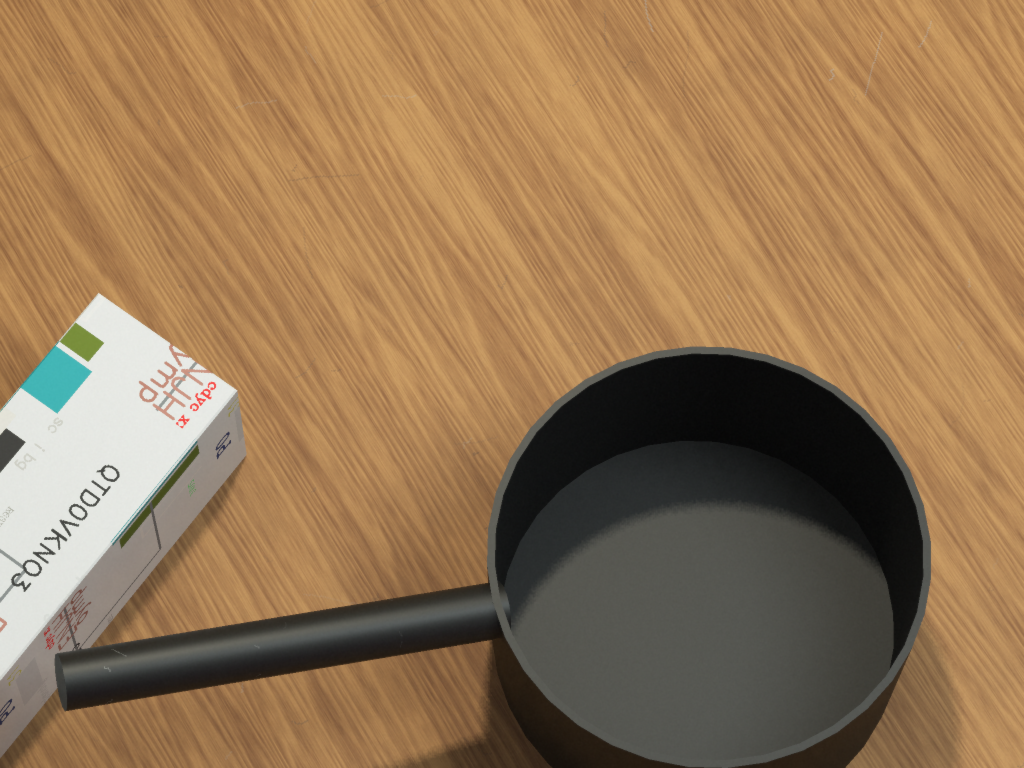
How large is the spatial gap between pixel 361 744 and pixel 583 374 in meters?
0.18

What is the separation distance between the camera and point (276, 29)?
5.725ft

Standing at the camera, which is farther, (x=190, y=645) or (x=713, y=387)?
(x=713, y=387)

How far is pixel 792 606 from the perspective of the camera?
165.0 cm

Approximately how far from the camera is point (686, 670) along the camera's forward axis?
1640 mm

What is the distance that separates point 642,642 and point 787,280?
0.17 m

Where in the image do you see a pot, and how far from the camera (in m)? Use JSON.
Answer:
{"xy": [644, 579], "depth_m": 1.654}

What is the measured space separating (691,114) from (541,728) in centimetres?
29.3

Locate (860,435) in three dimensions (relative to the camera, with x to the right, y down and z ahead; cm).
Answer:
(13.6, 2.0, 159.7)

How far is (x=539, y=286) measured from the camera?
1.70 metres

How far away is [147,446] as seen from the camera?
159.7 centimetres

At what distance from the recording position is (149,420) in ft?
5.25

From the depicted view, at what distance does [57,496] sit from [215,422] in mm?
69

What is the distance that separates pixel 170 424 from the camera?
63.00 inches

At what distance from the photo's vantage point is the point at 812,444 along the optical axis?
5.382 feet

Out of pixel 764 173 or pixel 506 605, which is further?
pixel 764 173

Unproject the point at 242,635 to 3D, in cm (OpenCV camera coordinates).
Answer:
(-10.1, 9.4, 153.0)
